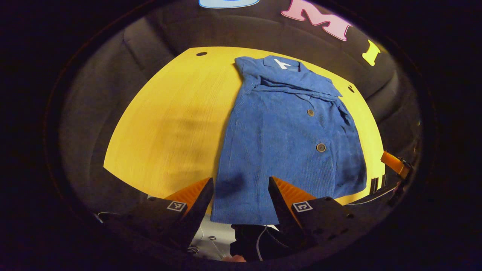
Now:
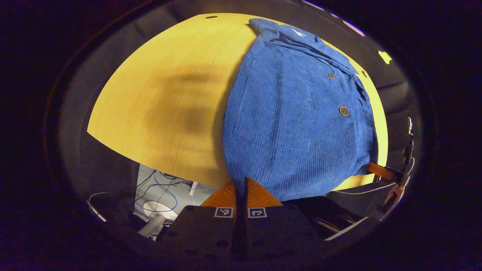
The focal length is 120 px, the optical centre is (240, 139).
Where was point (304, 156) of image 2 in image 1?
hidden
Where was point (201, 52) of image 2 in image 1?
[197, 108]
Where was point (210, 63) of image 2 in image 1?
[205, 121]
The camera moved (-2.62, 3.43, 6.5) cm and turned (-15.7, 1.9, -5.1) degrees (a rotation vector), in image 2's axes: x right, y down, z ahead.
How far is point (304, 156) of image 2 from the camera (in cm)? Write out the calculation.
In image 1: hidden, so can't triangulate
Estimated depth ~ 15.4 cm
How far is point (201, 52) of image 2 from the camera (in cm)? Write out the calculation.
In image 1: (197, 108)
Lens distortion: too large to triangulate
Estimated depth ~ 17.6 cm
